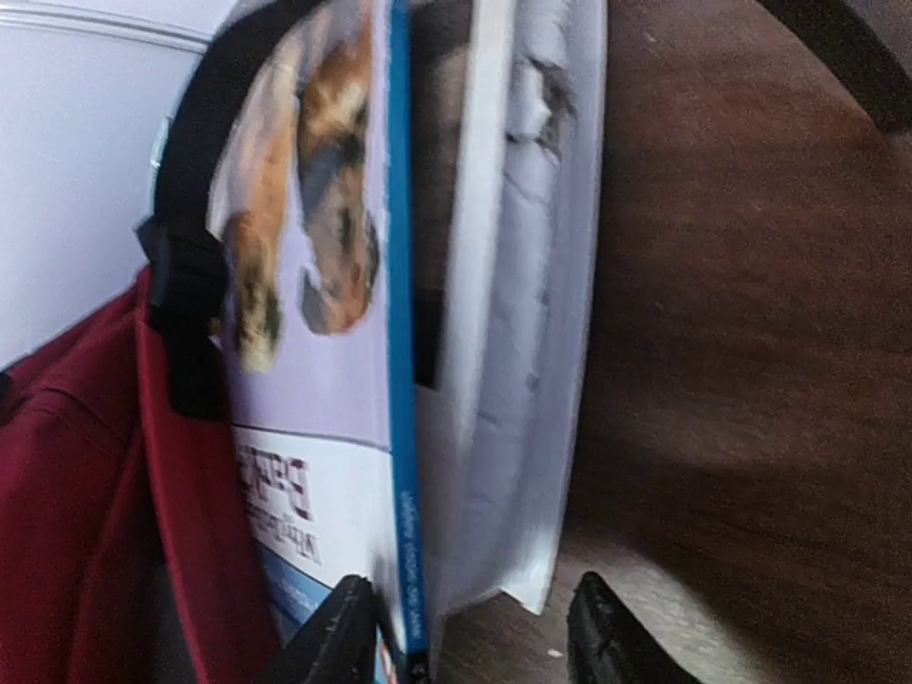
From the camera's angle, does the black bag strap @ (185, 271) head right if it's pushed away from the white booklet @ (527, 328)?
no
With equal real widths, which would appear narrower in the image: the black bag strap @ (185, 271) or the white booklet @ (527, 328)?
the black bag strap
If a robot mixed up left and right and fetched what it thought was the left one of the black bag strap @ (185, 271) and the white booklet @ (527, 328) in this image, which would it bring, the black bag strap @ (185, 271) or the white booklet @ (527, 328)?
the white booklet
